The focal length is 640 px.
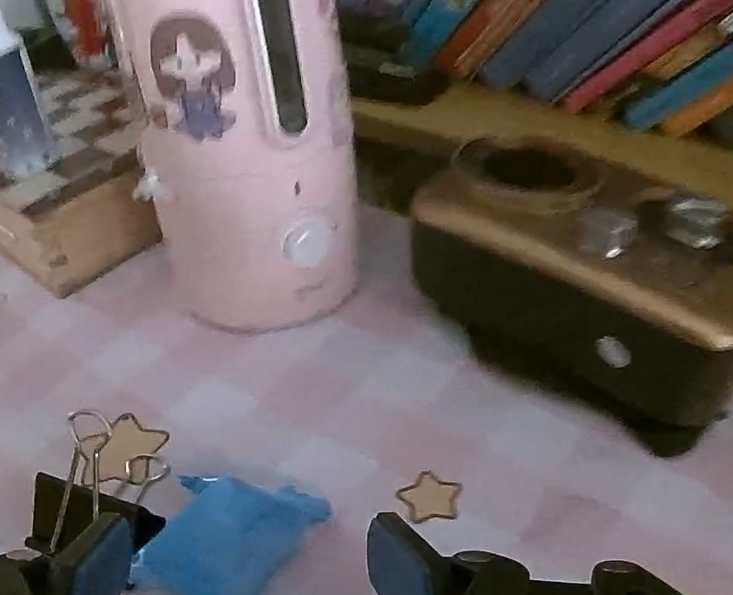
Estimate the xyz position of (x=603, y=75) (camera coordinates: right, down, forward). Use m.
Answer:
(0.128, -0.118, 0.315)

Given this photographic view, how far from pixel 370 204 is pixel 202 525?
0.220 m

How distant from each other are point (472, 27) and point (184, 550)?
0.309 m

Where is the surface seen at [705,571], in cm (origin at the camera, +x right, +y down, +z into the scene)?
(10.9, 7.9, 16.9)

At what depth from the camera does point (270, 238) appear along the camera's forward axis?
9.41 inches

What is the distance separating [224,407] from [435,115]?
0.640ft

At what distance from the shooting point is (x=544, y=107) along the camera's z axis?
1.125 feet

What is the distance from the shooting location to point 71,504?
0.178m

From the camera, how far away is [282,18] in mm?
193

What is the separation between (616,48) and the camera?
30.2cm

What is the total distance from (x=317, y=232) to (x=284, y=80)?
0.062 m

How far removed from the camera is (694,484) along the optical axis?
0.641 feet

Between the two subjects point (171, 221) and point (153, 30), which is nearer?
point (153, 30)

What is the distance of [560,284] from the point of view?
0.206m

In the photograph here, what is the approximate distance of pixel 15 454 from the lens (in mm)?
215

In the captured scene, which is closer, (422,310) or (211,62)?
(211,62)

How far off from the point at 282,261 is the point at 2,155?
6.84 inches

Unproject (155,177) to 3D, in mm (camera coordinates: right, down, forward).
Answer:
(-77, -46, 231)

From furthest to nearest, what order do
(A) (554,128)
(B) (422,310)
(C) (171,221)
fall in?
(A) (554,128) → (B) (422,310) → (C) (171,221)

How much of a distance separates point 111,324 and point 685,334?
0.231m

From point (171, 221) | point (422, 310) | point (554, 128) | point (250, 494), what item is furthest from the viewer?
point (554, 128)

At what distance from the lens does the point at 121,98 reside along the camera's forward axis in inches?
15.22

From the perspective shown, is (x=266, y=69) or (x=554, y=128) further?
(x=554, y=128)
